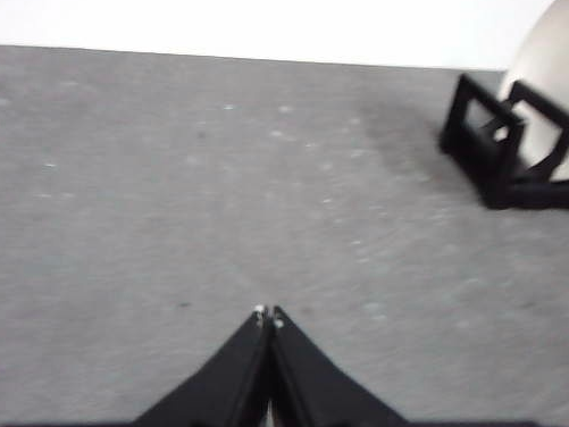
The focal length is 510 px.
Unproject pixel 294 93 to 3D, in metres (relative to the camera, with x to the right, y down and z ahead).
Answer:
(0.013, -0.148, 0.640)

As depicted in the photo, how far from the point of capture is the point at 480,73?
0.79m

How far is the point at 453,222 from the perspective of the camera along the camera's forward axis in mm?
420

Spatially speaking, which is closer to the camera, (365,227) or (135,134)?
(365,227)

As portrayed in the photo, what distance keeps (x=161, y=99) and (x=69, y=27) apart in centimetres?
23.1

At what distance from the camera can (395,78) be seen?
2.373 ft

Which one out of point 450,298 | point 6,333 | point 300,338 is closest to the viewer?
point 300,338

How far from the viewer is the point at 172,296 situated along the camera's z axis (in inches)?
12.29

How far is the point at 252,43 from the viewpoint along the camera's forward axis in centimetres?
74.4

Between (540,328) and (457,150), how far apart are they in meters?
0.24

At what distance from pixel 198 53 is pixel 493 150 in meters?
0.45

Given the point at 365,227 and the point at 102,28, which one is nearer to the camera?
the point at 365,227

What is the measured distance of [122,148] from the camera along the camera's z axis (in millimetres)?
472

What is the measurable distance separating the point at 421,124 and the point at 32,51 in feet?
1.68

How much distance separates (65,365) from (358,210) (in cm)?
24.8

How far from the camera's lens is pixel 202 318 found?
0.30 metres

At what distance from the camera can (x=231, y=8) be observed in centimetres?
71.6

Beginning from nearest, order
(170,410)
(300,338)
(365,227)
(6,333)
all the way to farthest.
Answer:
(170,410), (300,338), (6,333), (365,227)

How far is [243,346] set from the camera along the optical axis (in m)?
0.11

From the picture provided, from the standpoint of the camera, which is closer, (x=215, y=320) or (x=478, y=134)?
(x=215, y=320)

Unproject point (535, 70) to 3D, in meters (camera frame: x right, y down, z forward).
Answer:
(0.252, -0.143, 0.532)

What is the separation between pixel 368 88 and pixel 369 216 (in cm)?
31.7

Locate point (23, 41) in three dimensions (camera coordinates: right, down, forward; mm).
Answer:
(-359, -237, 705)
